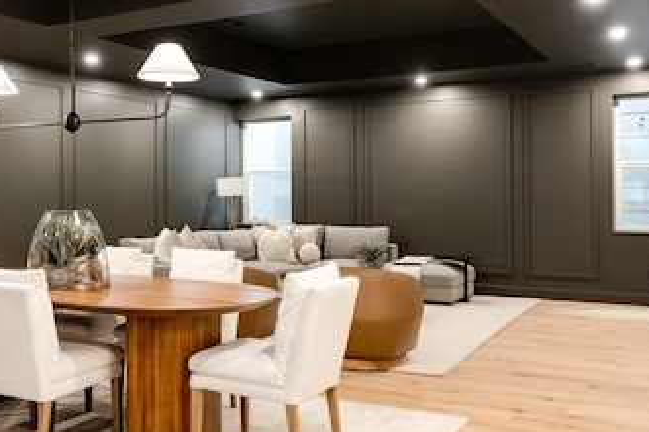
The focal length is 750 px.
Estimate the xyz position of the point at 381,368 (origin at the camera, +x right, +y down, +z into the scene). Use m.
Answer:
(0.36, 1.01, 5.16)

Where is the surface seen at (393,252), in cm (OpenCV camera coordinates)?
(77, 42, 899)

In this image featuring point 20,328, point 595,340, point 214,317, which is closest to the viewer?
point 20,328

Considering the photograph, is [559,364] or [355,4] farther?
[355,4]

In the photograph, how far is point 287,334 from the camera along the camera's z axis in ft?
10.2

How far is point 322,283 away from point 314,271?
81mm

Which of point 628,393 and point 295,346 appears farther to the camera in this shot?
point 628,393

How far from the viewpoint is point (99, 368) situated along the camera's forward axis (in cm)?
330

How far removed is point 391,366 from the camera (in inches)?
206

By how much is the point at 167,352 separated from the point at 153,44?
13.6ft

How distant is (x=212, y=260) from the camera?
446 centimetres

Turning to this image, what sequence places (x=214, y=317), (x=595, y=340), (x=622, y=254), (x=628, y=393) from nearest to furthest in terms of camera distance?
(x=214, y=317)
(x=628, y=393)
(x=595, y=340)
(x=622, y=254)

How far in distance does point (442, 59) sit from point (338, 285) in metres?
5.61

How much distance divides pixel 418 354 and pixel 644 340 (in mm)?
2056

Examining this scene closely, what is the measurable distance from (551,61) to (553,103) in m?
0.98

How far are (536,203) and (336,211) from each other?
241 centimetres

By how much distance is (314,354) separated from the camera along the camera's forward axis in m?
3.14

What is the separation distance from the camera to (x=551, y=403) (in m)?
4.52

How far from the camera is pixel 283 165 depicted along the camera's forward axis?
10375 mm

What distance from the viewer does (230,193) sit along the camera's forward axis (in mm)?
9517

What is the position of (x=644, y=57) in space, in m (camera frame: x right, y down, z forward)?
(3.11, -1.58, 7.92)

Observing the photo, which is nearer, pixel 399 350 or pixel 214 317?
pixel 214 317

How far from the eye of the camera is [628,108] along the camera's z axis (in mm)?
8722
